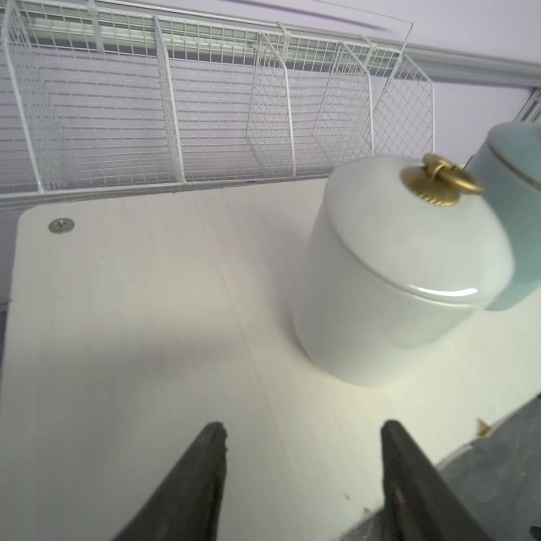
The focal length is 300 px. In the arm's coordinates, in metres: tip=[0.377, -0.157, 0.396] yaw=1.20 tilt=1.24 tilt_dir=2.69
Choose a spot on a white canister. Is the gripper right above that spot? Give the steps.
White canister: pixel (398, 271)
Spot straight below the gripper: (277, 468)
Gap right in the picture ≈ 0.024 m
Gap up in the picture ≈ 0.035 m
Picture right, in the arm's axes = (cos(yaw), sin(yaw)) = (cos(1.20), sin(1.20)) = (0.362, 0.932)
Picture up, in the arm's axes = (-sin(yaw), cos(yaw)) = (-0.932, 0.362)
Move = gap right * picture right + gap up * picture up = 0.024 * (0.362, 0.932) + 0.035 * (-0.932, 0.362) = (-0.024, 0.035) m
Target = tip + move = (0.377, -0.157) + (-0.024, 0.035) = (0.353, -0.122) m
Length of the move = sqrt((-0.024)^2 + 0.035^2) = 0.042 m
Lined up (within 0.02 m)? 0.042 >= 0.02, so no
